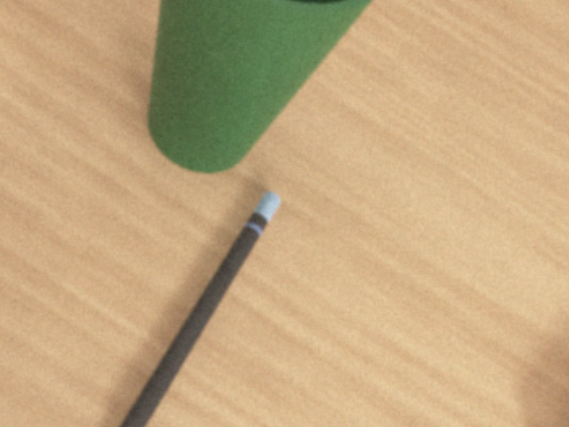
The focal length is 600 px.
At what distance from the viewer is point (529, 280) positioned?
0.302 metres

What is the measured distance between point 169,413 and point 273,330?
0.178 feet

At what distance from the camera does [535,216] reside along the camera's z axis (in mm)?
322

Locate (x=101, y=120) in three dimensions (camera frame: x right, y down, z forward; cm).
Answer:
(-7.9, -4.0, 25.5)

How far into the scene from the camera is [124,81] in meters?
0.268

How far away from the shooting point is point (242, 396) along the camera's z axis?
0.223m

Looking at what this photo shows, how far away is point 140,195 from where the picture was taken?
24.5 cm

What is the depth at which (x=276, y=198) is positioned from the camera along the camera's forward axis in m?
0.260

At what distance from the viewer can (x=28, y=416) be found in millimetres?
191

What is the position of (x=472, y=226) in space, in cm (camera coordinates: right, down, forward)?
(8.8, 0.7, 30.4)

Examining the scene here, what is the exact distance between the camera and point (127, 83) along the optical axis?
0.881 ft
